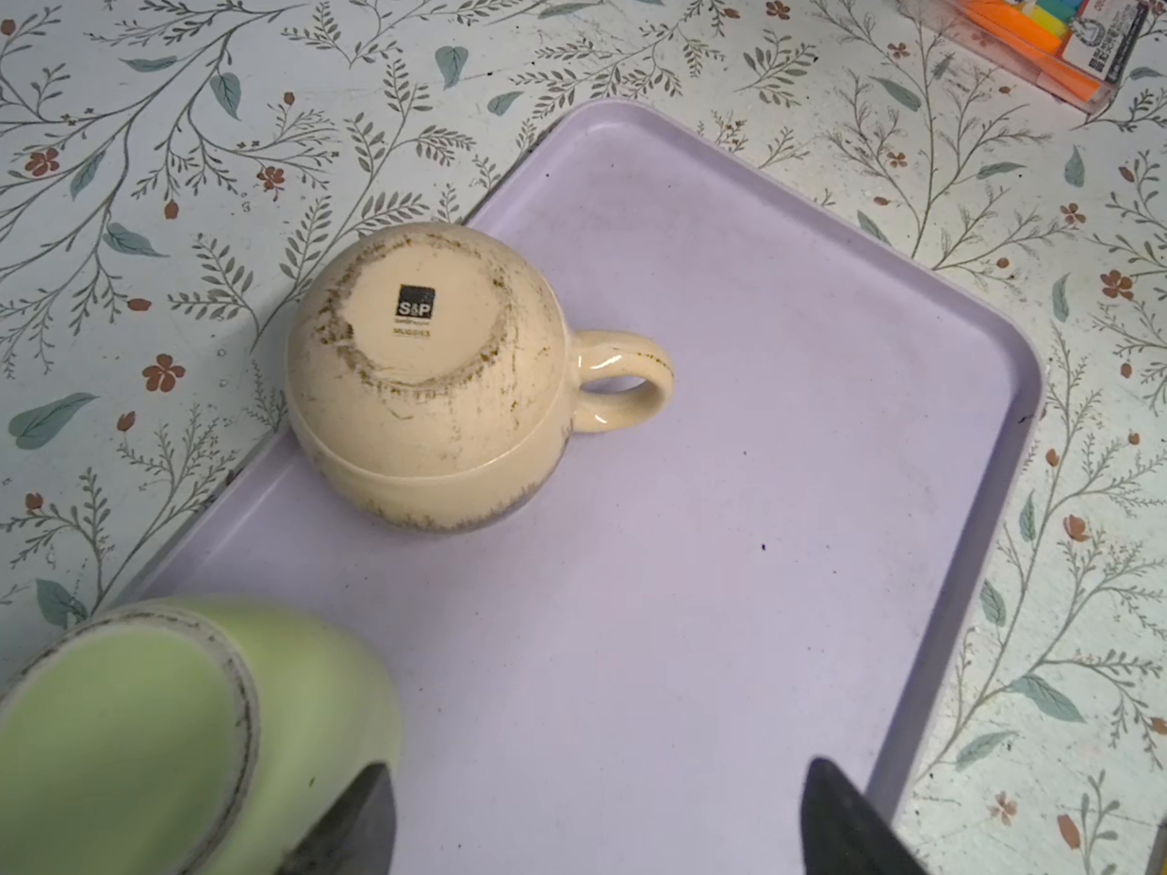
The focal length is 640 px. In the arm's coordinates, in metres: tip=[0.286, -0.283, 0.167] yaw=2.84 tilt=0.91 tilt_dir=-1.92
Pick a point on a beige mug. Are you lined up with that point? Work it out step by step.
Beige mug: pixel (427, 370)
Going straight down, the gripper lands at: (564, 775)
Offset right in the image ~ -0.044 m
Offset up in the image ~ 0.102 m
Image right, in the arm's axes = (cos(yaw), sin(yaw)) = (cos(2.84), sin(2.84)) = (-0.955, 0.297)
Image up, in the arm's axes = (-sin(yaw), cos(yaw)) = (-0.297, -0.955)
Move = offset right * image right + offset up * image up = -0.044 * (-0.955, 0.297) + 0.102 * (-0.297, -0.955) = (0.012, -0.110) m
Goal = tip + move = (0.286, -0.283) + (0.012, -0.110) = (0.298, -0.393) m
Distance to move = sqrt(0.012**2 + (-0.110)**2) = 0.111 m
Lined up (within 0.02 m)? 0.111 >= 0.02, so no
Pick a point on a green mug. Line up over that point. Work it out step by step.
Green mug: pixel (131, 751)
Going straight down, the gripper lands at: (564, 775)
Offset right in the image ~ -0.096 m
Offset up in the image ~ 0.008 m
Image right, in the arm's axes = (cos(yaw), sin(yaw)) = (cos(2.84), sin(2.84)) = (-0.955, 0.297)
Image up, in the arm's axes = (-sin(yaw), cos(yaw)) = (-0.297, -0.955)
Move = offset right * image right + offset up * image up = -0.096 * (-0.955, 0.297) + 0.008 * (-0.297, -0.955) = (0.089, -0.036) m
Goal = tip + move = (0.286, -0.283) + (0.089, -0.036) = (0.375, -0.319) m
Distance to move = sqrt(0.089**2 + (-0.036)**2) = 0.096 m
Lined up to begin with (within 0.02 m)? 0.096 >= 0.02, so no
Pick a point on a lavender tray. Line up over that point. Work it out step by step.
Lavender tray: pixel (767, 357)
Going straight down, the gripper lands at: (564, 775)
Offset right in the image ~ 0.095 m
Offset up in the image ~ 0.166 m
Image right, in the arm's axes = (cos(yaw), sin(yaw)) = (cos(2.84), sin(2.84)) = (-0.955, 0.297)
Image up, in the arm's axes = (-sin(yaw), cos(yaw)) = (-0.297, -0.955)
Move = offset right * image right + offset up * image up = 0.095 * (-0.955, 0.297) + 0.166 * (-0.297, -0.955) = (-0.140, -0.130) m
Goal = tip + move = (0.286, -0.283) + (-0.140, -0.130) = (0.146, -0.413) m
Distance to move = sqrt((-0.140)**2 + (-0.130)**2) = 0.191 m
Lined up to begin with (within 0.02 m)? 0.191 >= 0.02, so no
